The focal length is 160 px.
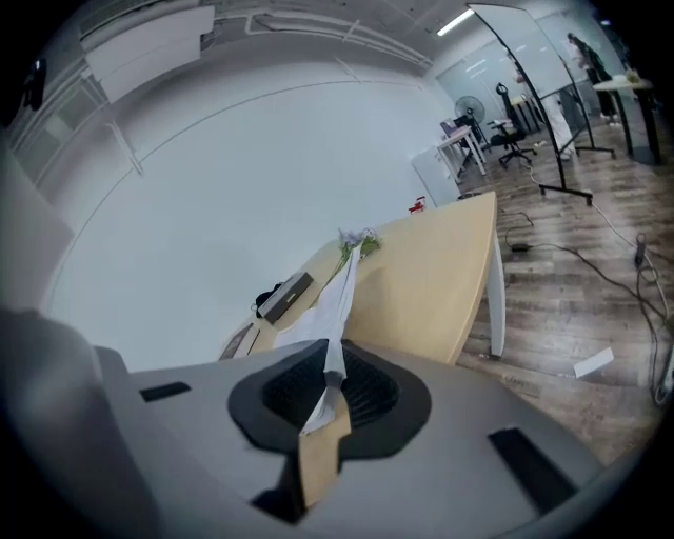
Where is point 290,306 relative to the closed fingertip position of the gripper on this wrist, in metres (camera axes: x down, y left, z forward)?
(0.108, 0.172, 0.466)

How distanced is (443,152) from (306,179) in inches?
114.50

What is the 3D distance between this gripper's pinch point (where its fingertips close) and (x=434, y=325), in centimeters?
14.7

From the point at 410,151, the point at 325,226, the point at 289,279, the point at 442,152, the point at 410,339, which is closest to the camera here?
the point at 410,339

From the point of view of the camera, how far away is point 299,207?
3.586ft

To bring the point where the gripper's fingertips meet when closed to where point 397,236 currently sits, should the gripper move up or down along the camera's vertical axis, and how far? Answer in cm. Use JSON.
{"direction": "up", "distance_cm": 13.6}

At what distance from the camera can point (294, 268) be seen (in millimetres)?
1067

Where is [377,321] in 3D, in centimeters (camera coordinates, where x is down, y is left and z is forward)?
(9.3, -6.5, 24.5)

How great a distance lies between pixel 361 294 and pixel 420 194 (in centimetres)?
199.7

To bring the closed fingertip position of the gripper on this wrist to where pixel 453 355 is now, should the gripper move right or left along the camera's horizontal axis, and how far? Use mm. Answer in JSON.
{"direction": "right", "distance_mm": 129}

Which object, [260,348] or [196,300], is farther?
[196,300]

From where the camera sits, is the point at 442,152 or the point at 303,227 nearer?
the point at 303,227

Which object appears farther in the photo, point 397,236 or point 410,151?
point 410,151

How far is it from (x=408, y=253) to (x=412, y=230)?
116 mm

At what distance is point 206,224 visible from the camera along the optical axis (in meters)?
0.807

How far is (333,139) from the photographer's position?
1.240m

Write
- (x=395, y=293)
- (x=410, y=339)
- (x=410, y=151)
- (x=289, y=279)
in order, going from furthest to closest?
1. (x=410, y=151)
2. (x=289, y=279)
3. (x=395, y=293)
4. (x=410, y=339)

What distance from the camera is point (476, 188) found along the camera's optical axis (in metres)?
1.762

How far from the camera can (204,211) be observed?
798mm

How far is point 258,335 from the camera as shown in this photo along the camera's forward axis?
544 millimetres

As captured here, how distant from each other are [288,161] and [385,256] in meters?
1.117

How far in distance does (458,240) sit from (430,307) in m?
0.157

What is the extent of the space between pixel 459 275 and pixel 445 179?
212.6 cm

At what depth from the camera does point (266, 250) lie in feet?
3.227

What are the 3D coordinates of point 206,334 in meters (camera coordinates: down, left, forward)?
(0.438, 0.816, 0.779)

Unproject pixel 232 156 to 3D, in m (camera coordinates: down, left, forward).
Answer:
(-0.756, 0.738, 0.864)

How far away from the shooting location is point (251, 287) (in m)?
0.932
